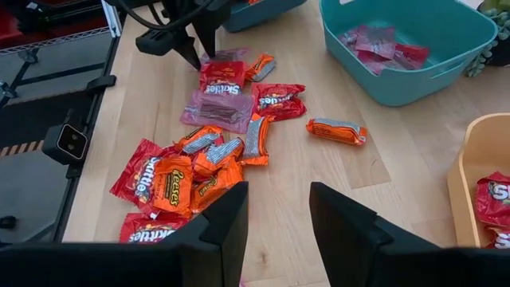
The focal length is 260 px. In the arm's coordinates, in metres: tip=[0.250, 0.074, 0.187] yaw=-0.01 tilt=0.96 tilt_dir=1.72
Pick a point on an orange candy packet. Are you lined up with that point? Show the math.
Orange candy packet: pixel (344, 131)
Where the gripper would land if lowered straight down: (306, 263)
Error right in the image ≈ 0.063 m
Error up in the image ≈ 0.149 m
Image right, in the arm's axes = (cos(yaw), sin(yaw)) = (cos(-0.01), sin(-0.01)) = (1.000, -0.010)
Image up, in the arm's axes = (-sin(yaw), cos(yaw)) = (0.010, 1.000)
Move = error right × image right + error up × image up = 0.063 × (1.000, -0.010) + 0.149 × (0.010, 1.000) = (0.064, 0.148) m
Target = tip + move = (0.250, 0.074) + (0.064, 0.148) = (0.314, 0.222) m
Distance to move = √(0.064² + 0.148²) = 0.161 m
Lined up (within 0.02 m)? 0.161 ≥ 0.02, so no
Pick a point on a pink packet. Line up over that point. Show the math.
Pink packet: pixel (224, 111)
Where the gripper would land if lowered straight down: (306, 263)
Error right in the image ≈ -0.103 m
Error up in the image ≈ 0.216 m
Image right, in the arm's axes = (cos(yaw), sin(yaw)) = (cos(-0.01), sin(-0.01)) = (1.000, -0.010)
Image up, in the arm's axes = (-sin(yaw), cos(yaw)) = (0.010, 1.000)
Move = error right × image right + error up × image up = -0.103 × (1.000, -0.010) + 0.216 × (0.010, 1.000) = (-0.101, 0.217) m
Target = tip + move = (0.250, 0.074) + (-0.101, 0.217) = (0.149, 0.291) m
Distance to move = √((-0.101)² + 0.217²) = 0.239 m
Lined up before the move (within 0.02 m)? 0.239 ≥ 0.02, so no
